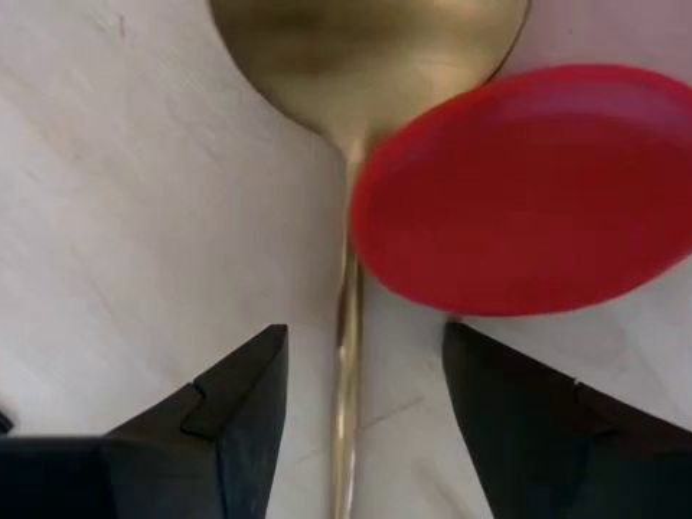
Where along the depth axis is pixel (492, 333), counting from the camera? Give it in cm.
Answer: Maybe 10.8 cm.
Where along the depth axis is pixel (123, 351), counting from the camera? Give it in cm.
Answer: Maybe 12.7 cm.
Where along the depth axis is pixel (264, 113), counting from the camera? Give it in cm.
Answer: Maybe 9.4 cm.
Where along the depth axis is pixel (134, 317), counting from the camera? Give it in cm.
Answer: Maybe 12.2 cm.
